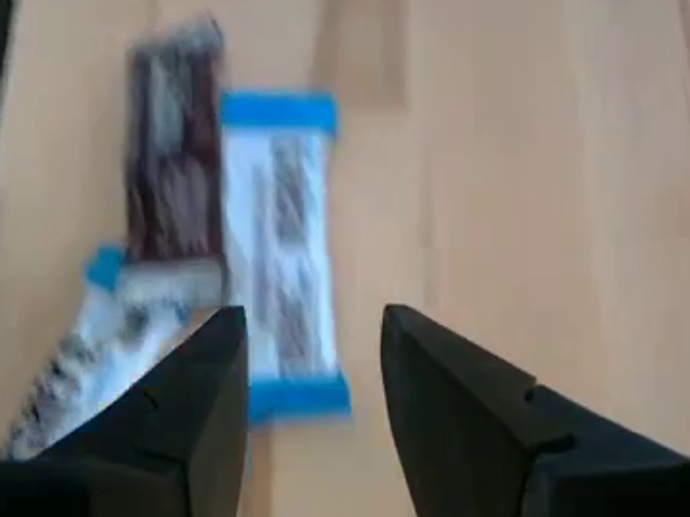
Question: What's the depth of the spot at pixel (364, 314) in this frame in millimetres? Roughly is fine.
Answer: 180mm

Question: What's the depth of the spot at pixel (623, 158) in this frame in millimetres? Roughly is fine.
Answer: 192mm

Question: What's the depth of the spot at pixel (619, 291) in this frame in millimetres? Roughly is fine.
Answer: 184mm

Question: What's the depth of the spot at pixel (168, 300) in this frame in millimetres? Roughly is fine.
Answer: 168mm

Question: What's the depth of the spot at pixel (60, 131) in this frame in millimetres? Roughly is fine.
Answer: 189mm

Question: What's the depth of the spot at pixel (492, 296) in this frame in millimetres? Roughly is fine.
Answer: 182mm

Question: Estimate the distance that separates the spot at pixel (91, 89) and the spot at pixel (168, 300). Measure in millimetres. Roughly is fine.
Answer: 79mm

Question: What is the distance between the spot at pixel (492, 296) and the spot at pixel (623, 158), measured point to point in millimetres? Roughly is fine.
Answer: 57mm

